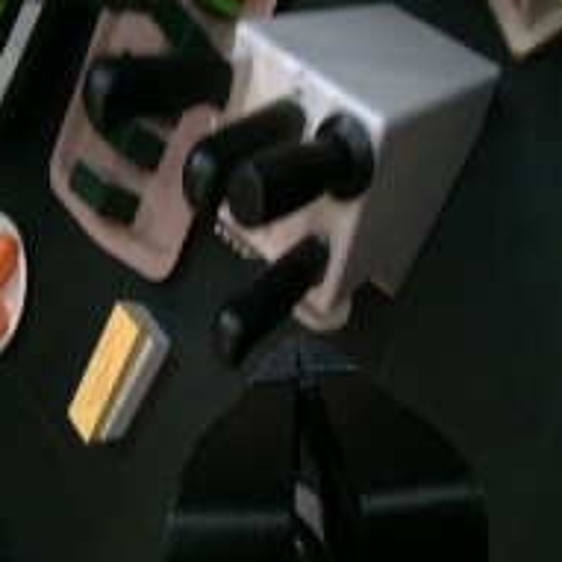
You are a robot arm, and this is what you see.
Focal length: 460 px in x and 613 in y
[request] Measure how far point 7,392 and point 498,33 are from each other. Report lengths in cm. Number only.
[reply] 42.8
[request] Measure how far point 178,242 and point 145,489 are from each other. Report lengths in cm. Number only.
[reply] 13.8
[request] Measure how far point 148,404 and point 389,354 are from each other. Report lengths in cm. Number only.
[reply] 17.9
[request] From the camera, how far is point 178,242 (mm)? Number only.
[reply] 335
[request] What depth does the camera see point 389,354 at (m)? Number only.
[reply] 0.276
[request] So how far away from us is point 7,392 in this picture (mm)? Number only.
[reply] 400
